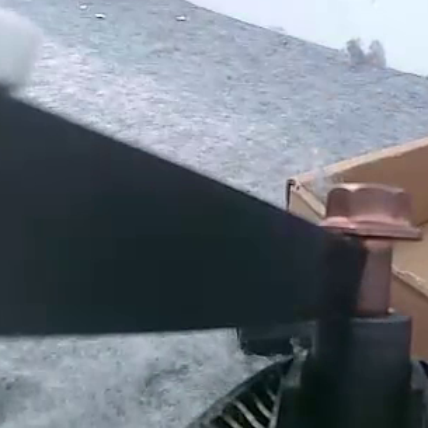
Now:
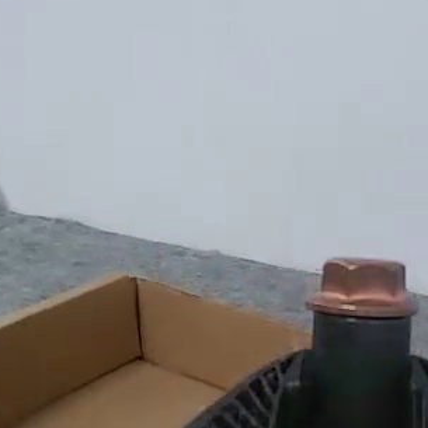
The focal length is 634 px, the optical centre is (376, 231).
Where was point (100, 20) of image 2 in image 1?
out of view
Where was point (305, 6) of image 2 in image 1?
out of view
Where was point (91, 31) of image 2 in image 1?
out of view
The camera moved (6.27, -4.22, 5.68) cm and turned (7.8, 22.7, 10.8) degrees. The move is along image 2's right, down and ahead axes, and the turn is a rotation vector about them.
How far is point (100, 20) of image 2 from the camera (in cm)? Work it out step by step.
In image 1: out of view, so can't triangulate
Depth ≈ 49.0 cm
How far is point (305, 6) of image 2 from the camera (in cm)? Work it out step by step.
In image 1: out of view, so can't triangulate
Depth ≈ 44.0 cm
